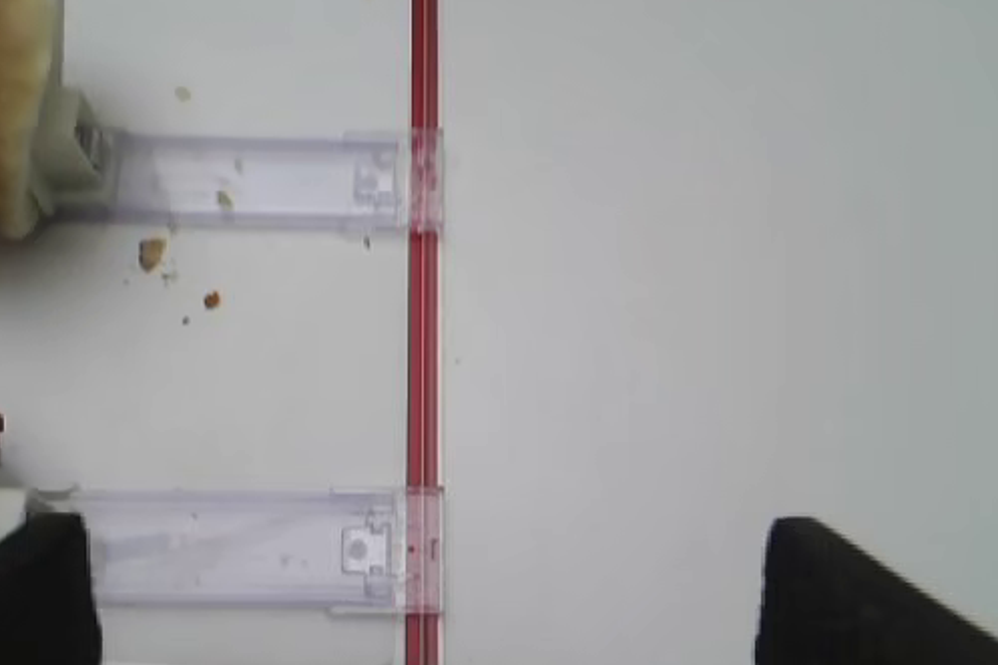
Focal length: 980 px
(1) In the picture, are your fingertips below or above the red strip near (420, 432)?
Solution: below
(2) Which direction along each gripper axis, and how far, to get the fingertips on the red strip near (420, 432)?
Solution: left 0.2 centimeters / down 7.9 centimeters / forward 18.9 centimeters
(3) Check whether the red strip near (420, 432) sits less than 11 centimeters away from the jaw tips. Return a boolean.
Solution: false
